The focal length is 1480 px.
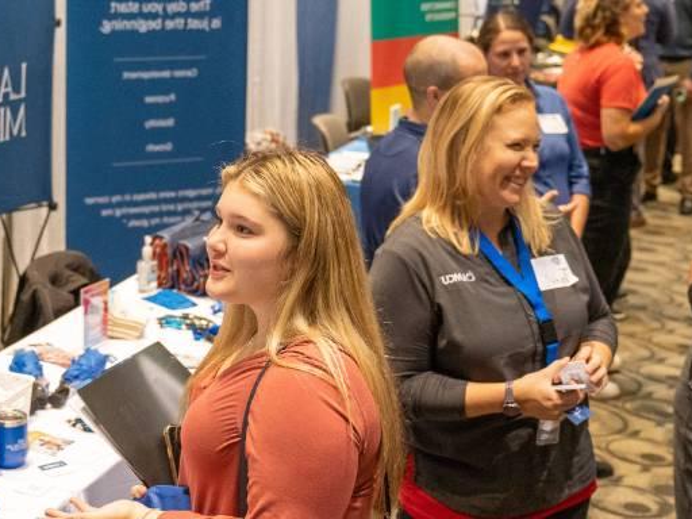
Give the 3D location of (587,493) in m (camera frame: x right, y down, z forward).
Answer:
(0.47, 0.46, 2.99)

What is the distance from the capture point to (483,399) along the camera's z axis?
2.70 m

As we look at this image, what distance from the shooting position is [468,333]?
2704mm

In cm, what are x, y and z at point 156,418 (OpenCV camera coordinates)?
(-35, 29, 268)

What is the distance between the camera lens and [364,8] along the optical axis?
8220 millimetres

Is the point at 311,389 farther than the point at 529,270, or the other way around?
the point at 529,270

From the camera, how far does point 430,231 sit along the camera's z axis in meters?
2.75

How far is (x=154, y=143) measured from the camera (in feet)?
18.8

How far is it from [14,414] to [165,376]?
1.05 ft

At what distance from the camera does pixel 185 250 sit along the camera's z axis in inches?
166

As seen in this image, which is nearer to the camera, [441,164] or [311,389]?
[311,389]

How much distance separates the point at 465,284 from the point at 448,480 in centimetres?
41

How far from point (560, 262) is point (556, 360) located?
0.65ft

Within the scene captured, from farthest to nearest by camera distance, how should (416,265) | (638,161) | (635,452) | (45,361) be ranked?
(638,161), (635,452), (45,361), (416,265)

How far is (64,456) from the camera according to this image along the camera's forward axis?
9.67 ft

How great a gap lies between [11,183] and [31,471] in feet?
7.57

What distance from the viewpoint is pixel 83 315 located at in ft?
12.5

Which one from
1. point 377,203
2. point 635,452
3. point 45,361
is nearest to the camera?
point 45,361

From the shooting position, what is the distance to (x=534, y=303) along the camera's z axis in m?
2.80

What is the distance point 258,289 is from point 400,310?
0.73 metres

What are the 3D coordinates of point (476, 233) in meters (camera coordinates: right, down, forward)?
(0.24, -0.05, 2.80)

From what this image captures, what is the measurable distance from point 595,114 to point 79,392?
12.1ft
